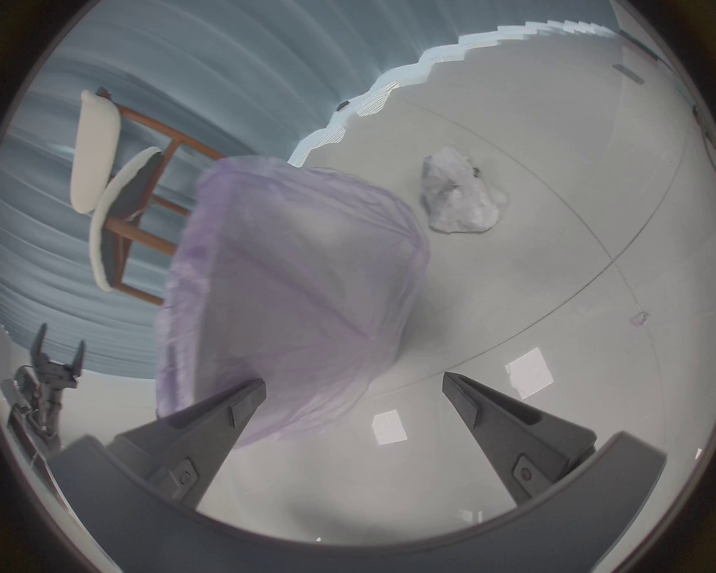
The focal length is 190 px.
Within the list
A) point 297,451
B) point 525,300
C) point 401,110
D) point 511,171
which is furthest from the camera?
point 401,110

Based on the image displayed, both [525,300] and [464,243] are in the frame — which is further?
[464,243]

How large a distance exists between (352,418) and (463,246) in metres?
0.309

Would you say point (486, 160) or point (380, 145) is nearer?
point (486, 160)

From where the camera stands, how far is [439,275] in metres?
0.257

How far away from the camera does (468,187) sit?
0.649ft

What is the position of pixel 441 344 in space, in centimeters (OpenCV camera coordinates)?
(10.9, 7.5, 23.4)

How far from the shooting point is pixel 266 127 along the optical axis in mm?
492

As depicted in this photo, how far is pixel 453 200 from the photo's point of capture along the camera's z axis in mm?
220

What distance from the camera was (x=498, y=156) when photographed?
23.6 centimetres

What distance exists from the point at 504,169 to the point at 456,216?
5.35 inches

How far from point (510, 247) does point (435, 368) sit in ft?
0.610

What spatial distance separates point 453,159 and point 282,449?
60.0 cm

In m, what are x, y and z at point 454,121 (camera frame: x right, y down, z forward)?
(0.198, -0.340, 0.295)

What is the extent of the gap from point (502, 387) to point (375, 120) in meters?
0.649

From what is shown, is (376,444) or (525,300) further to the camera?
(376,444)

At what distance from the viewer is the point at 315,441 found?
29.8 centimetres

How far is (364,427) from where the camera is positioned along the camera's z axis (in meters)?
0.259

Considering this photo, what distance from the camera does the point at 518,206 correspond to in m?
0.210

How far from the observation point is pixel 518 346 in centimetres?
18.0

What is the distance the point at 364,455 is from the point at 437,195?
0.399 m

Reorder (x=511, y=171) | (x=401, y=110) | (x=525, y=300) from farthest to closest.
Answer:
1. (x=401, y=110)
2. (x=511, y=171)
3. (x=525, y=300)

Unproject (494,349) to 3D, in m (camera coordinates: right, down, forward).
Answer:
(0.164, 0.075, 0.195)
